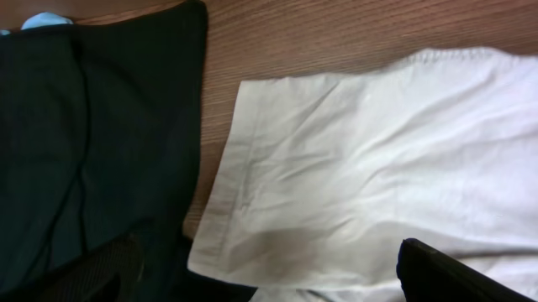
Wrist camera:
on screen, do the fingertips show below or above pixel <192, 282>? above
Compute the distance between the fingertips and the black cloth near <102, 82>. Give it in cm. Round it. 28 centimetres
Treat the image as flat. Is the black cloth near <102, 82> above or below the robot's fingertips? above
